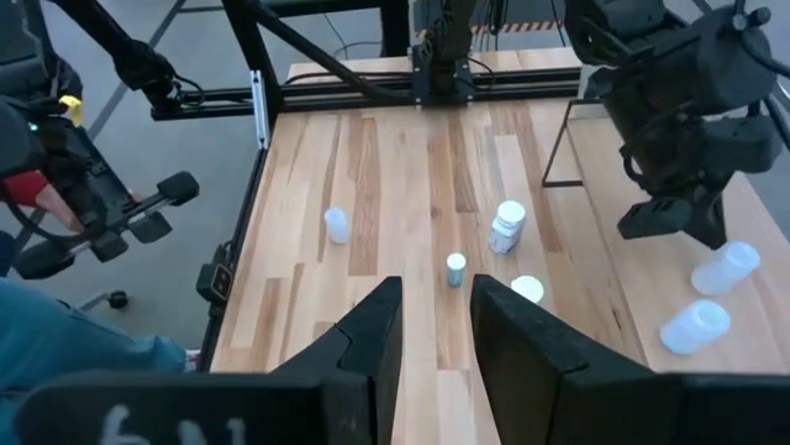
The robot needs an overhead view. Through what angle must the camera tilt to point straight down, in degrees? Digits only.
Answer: 36
